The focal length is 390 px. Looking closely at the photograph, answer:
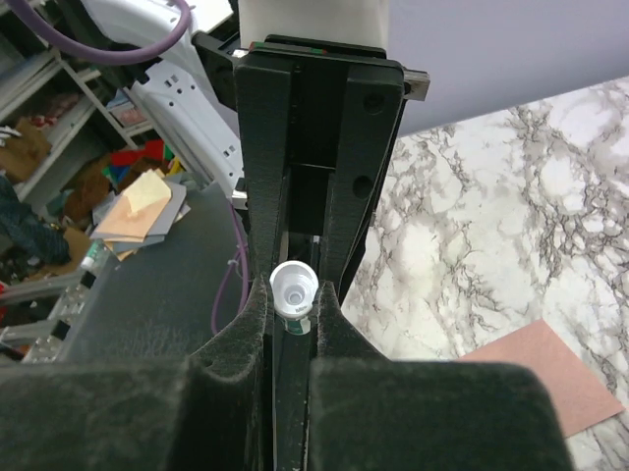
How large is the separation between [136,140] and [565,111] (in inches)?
98.69

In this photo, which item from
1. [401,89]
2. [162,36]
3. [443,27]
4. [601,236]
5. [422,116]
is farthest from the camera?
[422,116]

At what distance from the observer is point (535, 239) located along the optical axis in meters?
0.496

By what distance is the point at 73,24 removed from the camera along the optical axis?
0.385 metres

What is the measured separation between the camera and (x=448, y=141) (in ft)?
2.237

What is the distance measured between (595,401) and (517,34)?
1.865ft

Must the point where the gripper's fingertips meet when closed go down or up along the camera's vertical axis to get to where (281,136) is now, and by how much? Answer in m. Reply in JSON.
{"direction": "up", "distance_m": 0.059}

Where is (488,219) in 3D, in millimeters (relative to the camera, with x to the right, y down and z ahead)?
(243, -27, 543)

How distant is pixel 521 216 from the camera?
527 millimetres

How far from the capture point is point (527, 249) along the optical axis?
0.491 m

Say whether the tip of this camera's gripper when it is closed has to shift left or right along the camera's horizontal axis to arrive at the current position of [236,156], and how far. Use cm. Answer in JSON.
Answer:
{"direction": "left", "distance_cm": 10.0}

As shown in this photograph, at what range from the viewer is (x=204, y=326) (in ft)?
1.995

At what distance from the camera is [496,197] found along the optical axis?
1.847ft

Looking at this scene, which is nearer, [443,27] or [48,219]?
[443,27]

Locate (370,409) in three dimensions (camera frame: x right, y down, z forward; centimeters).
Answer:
(0.4, 1.4, 3.1)

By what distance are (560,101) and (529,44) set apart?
4.33 inches

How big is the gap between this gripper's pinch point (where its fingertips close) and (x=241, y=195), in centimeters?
7.7

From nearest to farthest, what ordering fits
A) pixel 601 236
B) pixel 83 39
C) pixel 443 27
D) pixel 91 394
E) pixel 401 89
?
pixel 91 394 < pixel 401 89 < pixel 83 39 < pixel 601 236 < pixel 443 27

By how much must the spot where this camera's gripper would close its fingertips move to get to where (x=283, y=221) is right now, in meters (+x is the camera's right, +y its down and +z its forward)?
(-0.008, -0.027, 0.011)

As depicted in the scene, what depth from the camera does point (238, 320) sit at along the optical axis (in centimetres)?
10.1

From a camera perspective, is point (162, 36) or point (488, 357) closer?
point (162, 36)

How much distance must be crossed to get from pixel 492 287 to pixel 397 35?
1.468ft

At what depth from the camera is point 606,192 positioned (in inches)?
19.73

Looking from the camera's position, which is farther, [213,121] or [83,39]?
[213,121]

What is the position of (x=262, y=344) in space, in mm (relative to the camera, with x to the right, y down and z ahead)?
(-12, 24, 85)

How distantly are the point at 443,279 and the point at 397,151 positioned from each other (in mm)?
301

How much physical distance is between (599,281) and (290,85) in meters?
0.454
